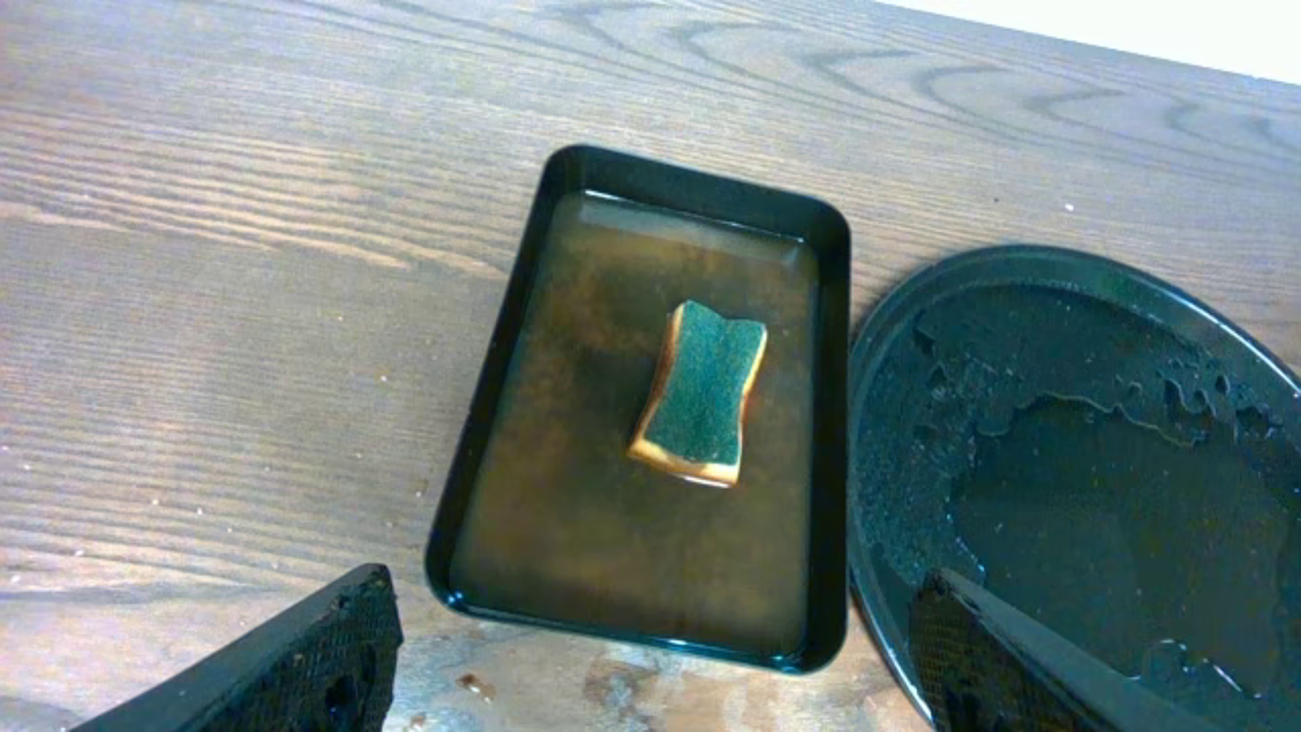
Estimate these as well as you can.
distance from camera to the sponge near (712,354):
35.1 cm.
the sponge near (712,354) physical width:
4.8 cm.
